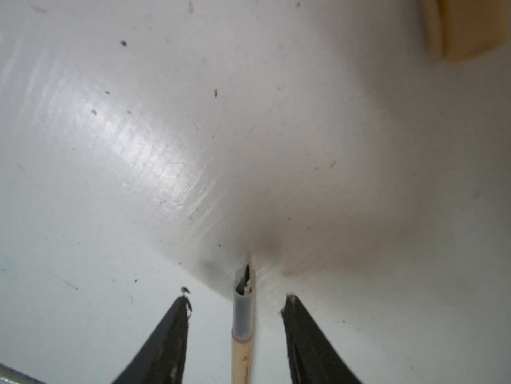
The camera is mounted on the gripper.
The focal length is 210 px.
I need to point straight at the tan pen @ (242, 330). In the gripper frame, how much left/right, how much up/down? You'd move 4mm right and 28mm down.
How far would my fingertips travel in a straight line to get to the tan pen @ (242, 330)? That's about 29mm.
